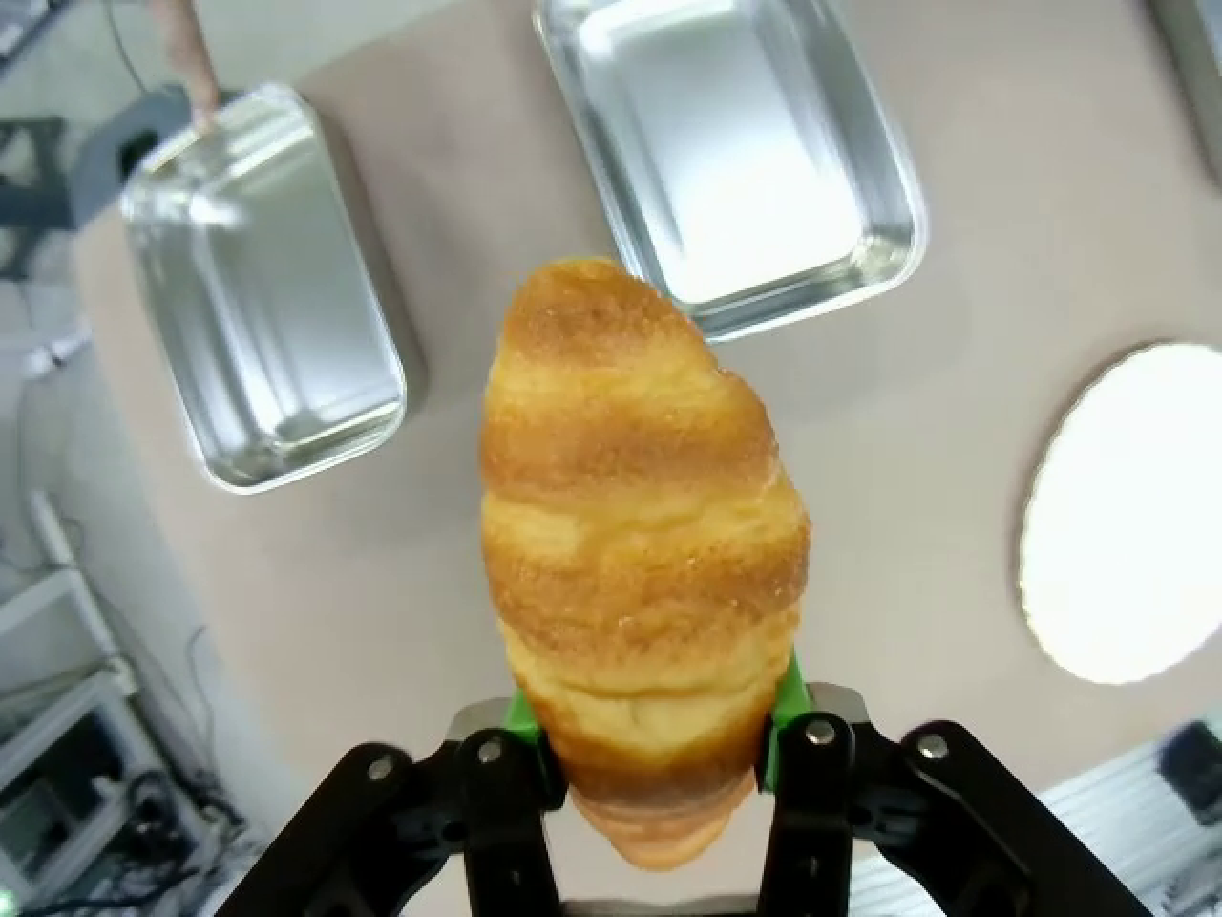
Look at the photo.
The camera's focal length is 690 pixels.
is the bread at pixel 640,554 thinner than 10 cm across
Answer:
Yes
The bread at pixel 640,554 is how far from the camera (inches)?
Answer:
Close to 4.1 in.
